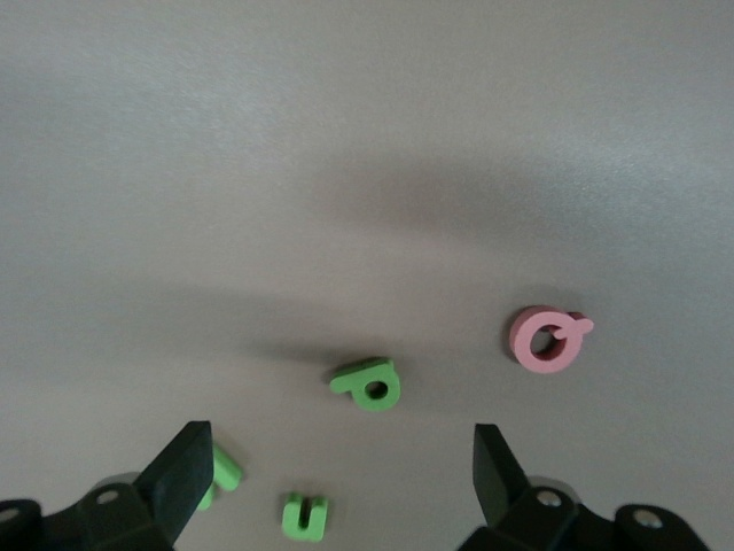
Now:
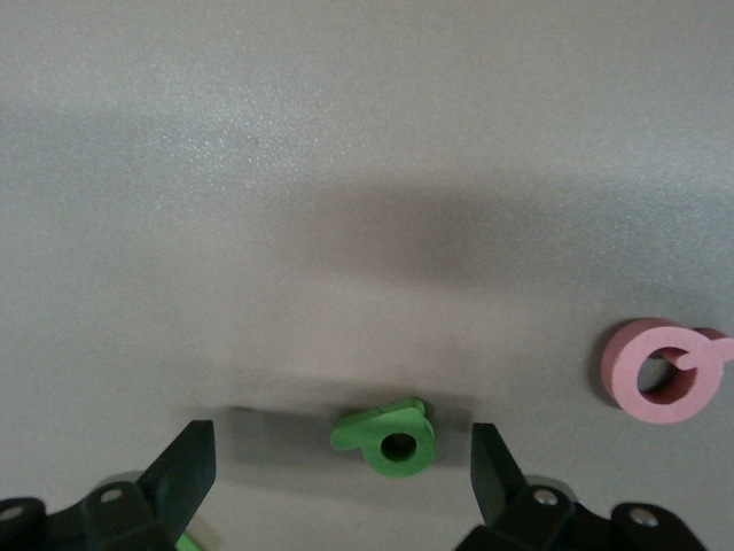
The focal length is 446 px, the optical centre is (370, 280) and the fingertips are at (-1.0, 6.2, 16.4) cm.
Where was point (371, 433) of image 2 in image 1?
[358, 381]
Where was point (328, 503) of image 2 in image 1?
[326, 428]
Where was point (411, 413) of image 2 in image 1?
[384, 367]
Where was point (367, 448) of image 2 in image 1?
[355, 391]
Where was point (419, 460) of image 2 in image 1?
[389, 399]
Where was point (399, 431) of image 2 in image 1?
[377, 379]
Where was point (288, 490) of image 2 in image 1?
[297, 418]
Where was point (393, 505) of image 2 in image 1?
[371, 430]
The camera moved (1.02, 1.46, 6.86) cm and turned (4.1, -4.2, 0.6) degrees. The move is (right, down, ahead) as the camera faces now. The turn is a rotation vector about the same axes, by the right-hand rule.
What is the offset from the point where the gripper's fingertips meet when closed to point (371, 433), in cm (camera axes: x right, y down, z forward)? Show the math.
Same point in image 1: (358, 381)
Lens distortion: small
Corrected for the turn = (358, 381) rotated by (-4.1, 4.2, -0.6) degrees = (392, 415)
Disparity in x = 392 − 371 = 21 px
Pixels from centre = 392 − 370 = 22 px
Depth = (focal length × move right − pixels from centre × move ahead) ÷ disparity = (446 × 1.02 − 22 × 6.86) ÷ 21 = (454.92 − 150.92) ÷ 21 = 304 ÷ 21 = 14.5 cm
Right of the camera = (x − centre x) × depth ÷ focal length = (371 − 370) × 14.5 ÷ 446 = 0.0 cm
Down from the camera = (y − centre y) × depth ÷ focal length = (433 − 280) × 14.5 ÷ 446 = 5.0 cm
Offset = (right, down, depth) − fingertips = (0.0, 5.0, 14.5) − (-1.0, 6.2, 16.4) = (1.0, -1.2, -1.9) cm
Between the fingers? maybe
